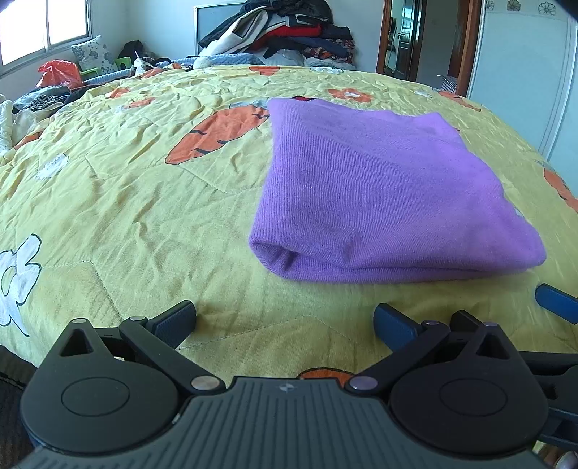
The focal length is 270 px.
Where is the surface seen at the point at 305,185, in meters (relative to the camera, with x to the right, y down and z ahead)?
(0.013, -0.034, 0.160)

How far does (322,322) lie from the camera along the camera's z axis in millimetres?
142

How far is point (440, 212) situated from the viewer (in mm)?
180

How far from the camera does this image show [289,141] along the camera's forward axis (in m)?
0.18

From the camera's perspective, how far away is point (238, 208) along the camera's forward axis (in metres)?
0.21

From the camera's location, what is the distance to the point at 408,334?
94 millimetres

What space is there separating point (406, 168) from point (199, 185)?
0.18 metres

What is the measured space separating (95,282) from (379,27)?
106.95 inches

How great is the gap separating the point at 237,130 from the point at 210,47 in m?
2.13

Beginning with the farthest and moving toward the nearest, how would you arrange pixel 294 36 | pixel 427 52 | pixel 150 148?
pixel 427 52 > pixel 294 36 > pixel 150 148

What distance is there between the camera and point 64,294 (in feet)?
0.47

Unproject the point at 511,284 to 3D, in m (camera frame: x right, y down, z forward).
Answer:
(0.177, 0.033, 0.152)

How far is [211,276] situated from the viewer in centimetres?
16.3

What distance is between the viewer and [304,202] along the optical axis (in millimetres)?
153

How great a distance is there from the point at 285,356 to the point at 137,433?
96 mm

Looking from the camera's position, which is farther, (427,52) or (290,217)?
(427,52)

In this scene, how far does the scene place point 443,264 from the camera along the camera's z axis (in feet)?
0.49

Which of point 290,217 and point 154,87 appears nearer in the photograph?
point 290,217

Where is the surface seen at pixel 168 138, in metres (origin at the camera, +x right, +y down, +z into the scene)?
(-0.153, -0.137, 0.314)

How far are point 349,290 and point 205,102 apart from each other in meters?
0.42

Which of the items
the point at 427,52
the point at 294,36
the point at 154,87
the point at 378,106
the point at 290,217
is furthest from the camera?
the point at 427,52

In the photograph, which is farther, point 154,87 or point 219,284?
point 154,87

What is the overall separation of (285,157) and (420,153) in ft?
0.45
